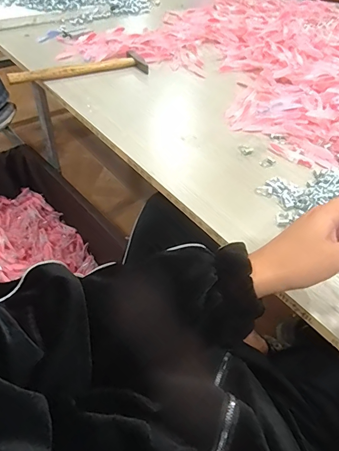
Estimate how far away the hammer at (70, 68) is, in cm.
75.8
